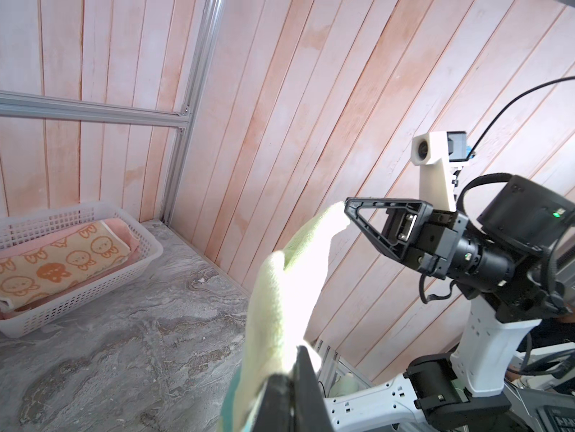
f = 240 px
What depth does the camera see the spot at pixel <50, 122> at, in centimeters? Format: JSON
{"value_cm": 55.0}

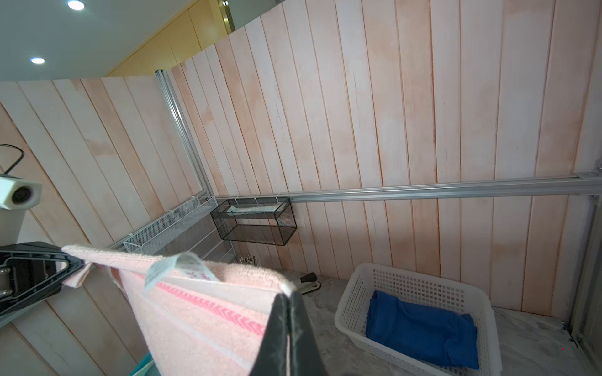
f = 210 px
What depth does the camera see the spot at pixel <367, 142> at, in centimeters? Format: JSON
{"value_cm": 64.2}

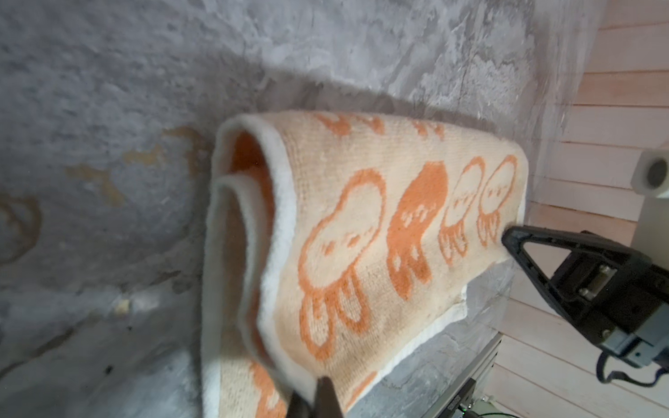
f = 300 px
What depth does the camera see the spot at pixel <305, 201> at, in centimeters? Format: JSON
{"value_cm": 8.3}

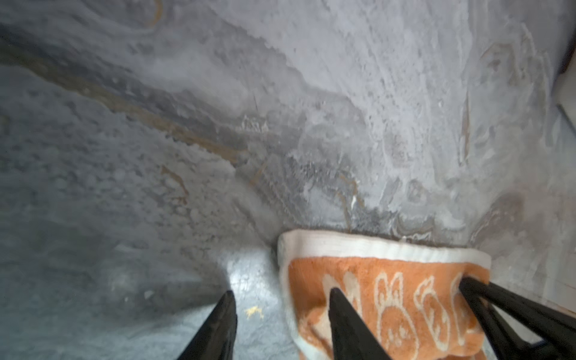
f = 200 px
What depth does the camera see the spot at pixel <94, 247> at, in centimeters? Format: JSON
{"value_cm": 7.4}

